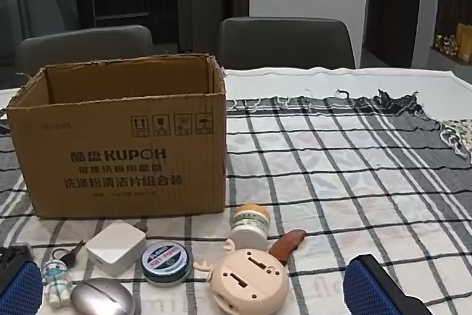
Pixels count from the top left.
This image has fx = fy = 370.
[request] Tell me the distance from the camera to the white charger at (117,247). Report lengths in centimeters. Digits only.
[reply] 35.5
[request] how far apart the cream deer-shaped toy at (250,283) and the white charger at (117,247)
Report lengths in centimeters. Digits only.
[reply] 13.7
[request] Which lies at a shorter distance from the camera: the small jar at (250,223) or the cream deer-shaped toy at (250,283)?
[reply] cream deer-shaped toy
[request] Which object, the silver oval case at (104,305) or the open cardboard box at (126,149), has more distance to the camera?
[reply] open cardboard box
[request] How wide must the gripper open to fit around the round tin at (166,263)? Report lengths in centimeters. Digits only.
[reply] 4.9
